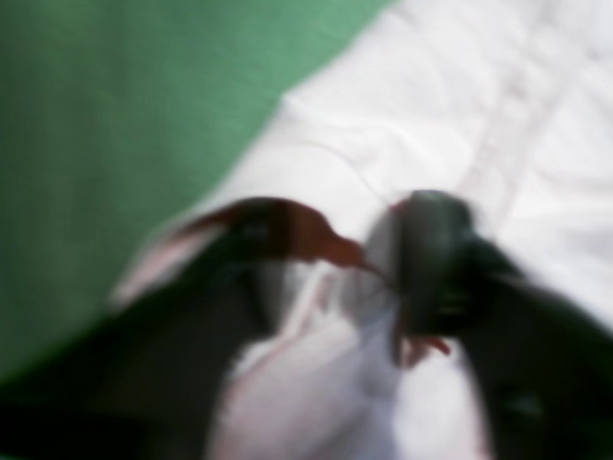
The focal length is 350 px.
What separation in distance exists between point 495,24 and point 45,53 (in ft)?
0.559

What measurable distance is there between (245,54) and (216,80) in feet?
0.045

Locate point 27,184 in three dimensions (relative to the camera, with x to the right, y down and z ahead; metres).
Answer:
(-0.075, -0.012, 0.104)

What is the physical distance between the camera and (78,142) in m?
0.107

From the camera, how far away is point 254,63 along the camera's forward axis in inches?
4.71

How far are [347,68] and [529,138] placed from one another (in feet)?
0.283

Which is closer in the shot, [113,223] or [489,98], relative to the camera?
[113,223]

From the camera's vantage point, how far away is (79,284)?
106 millimetres

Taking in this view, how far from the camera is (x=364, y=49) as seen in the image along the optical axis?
0.430 feet

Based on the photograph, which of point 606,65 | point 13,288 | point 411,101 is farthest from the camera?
point 606,65

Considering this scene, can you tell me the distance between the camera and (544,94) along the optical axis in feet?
0.495

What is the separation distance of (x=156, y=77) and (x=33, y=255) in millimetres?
61

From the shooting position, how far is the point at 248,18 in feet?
0.391

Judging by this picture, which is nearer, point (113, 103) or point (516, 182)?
point (113, 103)

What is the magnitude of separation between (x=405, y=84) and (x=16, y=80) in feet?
0.401

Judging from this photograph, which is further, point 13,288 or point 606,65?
point 606,65

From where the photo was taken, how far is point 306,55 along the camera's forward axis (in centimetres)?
12.5

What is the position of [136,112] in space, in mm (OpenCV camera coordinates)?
(-50, -35, 110)

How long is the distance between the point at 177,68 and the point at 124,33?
16mm

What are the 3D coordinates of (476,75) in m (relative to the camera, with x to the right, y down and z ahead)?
(0.074, -0.068, 0.143)

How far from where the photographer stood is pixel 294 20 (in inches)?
4.88

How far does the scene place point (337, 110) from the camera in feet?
0.415

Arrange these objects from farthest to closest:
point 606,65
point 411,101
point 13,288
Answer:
point 606,65, point 411,101, point 13,288
